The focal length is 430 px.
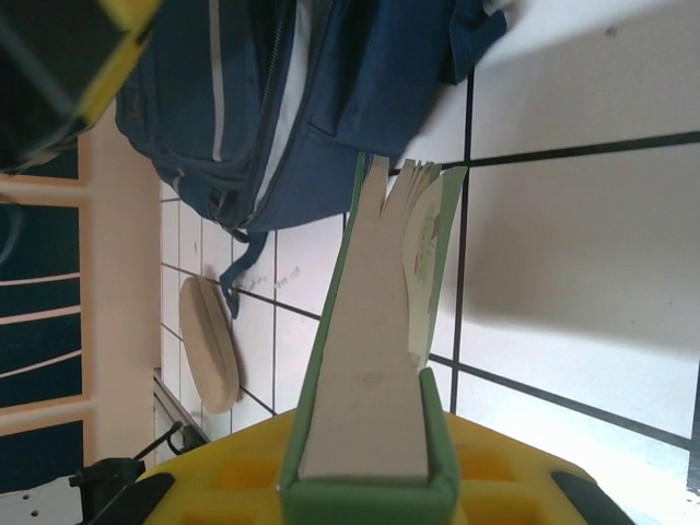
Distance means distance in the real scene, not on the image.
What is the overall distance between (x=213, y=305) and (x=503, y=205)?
0.359 m

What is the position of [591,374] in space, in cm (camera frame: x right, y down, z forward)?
(9.2, 4.1, 16.4)

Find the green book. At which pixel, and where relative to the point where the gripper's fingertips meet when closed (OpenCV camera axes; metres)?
[372, 329], offset (0.002, -0.023, -0.017)

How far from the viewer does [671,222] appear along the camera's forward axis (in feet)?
0.467

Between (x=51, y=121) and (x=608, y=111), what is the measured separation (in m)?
0.198

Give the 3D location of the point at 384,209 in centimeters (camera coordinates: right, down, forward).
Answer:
(0.9, -1.4, 10.7)

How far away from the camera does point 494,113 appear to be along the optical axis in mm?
195

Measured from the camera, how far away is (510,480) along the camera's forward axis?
6.0 centimetres

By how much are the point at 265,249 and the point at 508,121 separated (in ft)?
0.825

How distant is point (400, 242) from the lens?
0.097 meters

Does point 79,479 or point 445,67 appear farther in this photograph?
point 79,479

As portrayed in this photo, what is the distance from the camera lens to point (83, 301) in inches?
26.76

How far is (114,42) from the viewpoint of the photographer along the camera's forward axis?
14.8 cm

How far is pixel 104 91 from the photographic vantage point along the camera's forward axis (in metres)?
0.163

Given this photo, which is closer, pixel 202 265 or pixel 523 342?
pixel 523 342

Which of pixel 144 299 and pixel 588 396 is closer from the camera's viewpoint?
pixel 588 396

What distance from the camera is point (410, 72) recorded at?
0.636 feet

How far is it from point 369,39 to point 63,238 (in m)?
0.656
